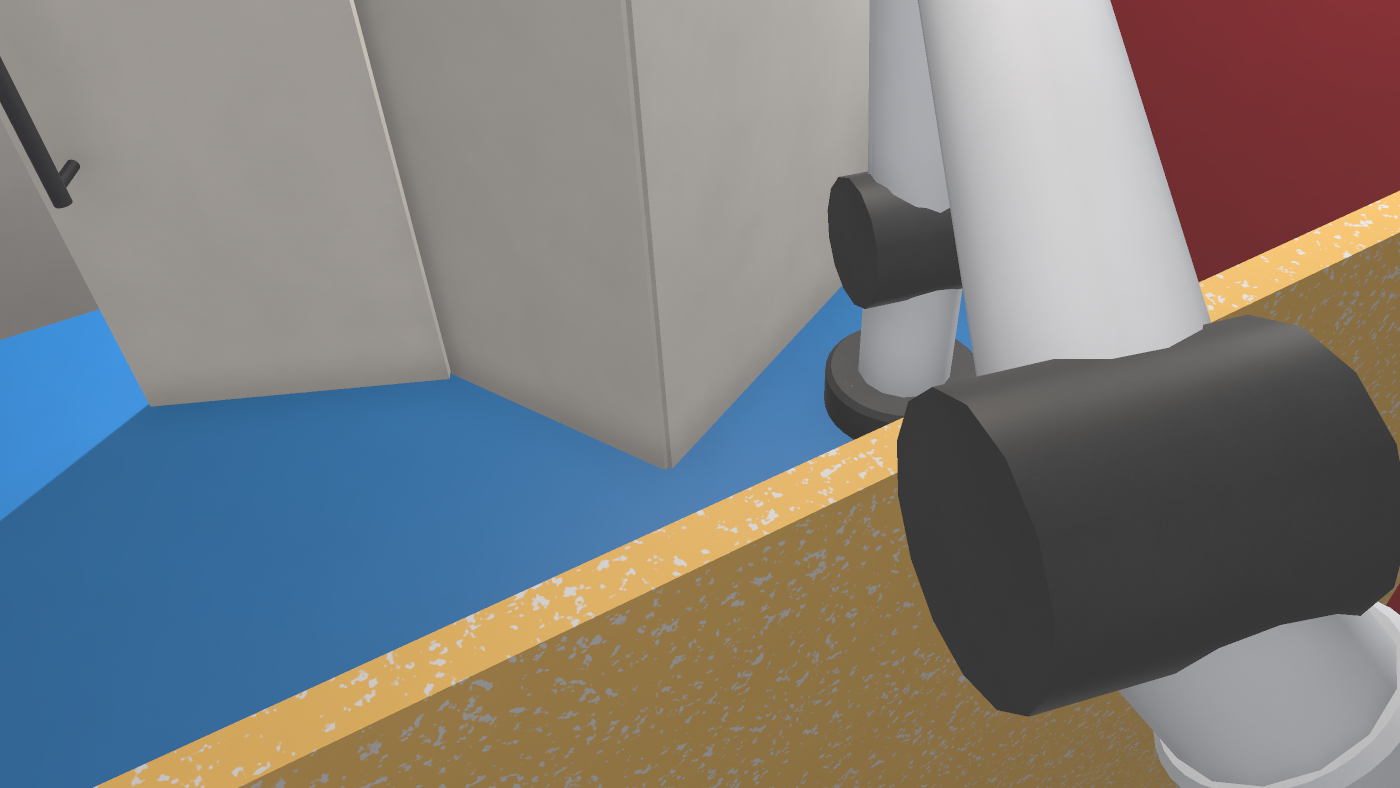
pixel column 33, row 197 depth:
113.7 cm
pixel column 1358, row 309 depth:
46.1 cm
pixel column 870, row 497 depth:
35.0 cm
